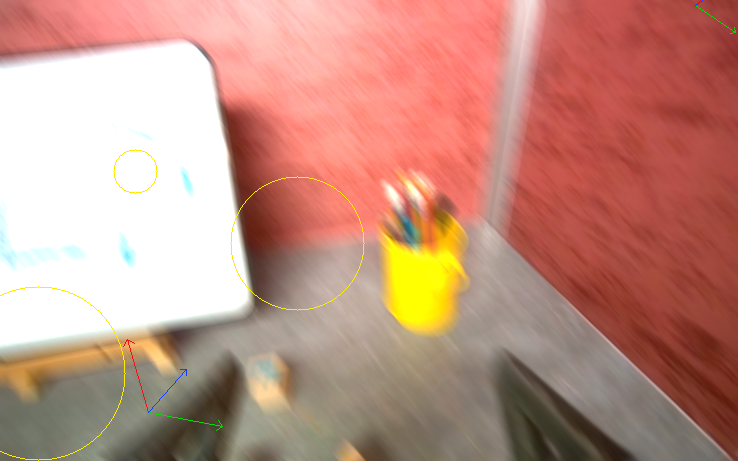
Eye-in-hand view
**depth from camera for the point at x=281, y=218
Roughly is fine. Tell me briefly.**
Depth: 20 in.

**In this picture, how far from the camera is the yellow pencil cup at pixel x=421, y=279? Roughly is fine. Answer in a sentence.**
It's about 11 in away.

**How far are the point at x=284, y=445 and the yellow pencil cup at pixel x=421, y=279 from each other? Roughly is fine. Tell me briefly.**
Around 8 in.

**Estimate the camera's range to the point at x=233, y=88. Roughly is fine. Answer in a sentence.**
That's 16 in.

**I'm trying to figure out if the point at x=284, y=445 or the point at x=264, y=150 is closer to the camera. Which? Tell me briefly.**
Should be the point at x=284, y=445.

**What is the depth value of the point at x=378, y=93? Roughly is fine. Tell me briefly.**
About 17 in.

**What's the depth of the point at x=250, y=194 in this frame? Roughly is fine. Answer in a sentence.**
The camera is 19 in from the point at x=250, y=194.

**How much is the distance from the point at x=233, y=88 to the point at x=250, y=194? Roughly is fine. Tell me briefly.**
6 in

